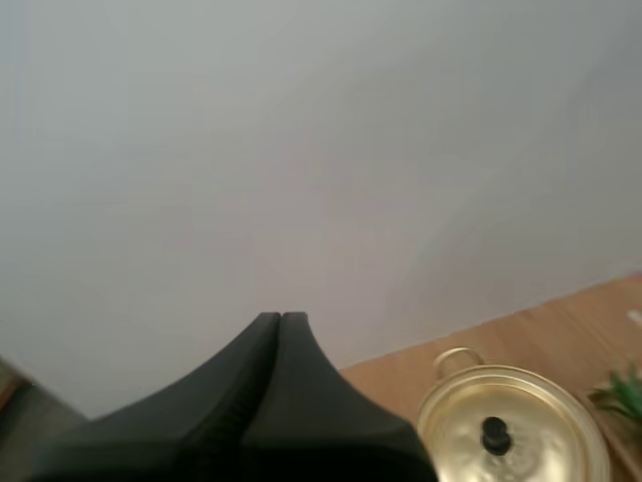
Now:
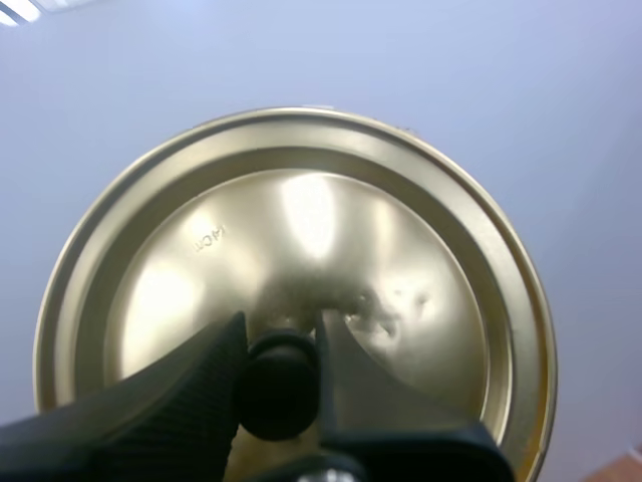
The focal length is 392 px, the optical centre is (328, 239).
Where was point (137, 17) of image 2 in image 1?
out of view
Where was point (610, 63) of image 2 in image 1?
out of view
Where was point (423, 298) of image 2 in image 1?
out of view
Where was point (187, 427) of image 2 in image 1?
on the gripper
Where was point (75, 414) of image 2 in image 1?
on the gripper
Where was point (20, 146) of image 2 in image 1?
out of view
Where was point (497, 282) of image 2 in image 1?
out of view
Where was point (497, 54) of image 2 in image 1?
out of view
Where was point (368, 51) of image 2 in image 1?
out of view
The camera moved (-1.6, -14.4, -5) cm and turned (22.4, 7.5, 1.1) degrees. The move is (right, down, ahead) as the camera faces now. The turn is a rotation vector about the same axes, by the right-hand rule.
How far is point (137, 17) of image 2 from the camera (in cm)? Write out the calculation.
Same point in image 1: out of view, so can't triangulate
Estimated depth ≈ 32.7 cm
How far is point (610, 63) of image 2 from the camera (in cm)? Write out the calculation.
Same point in image 1: out of view, so can't triangulate
Estimated depth ≈ 44.7 cm
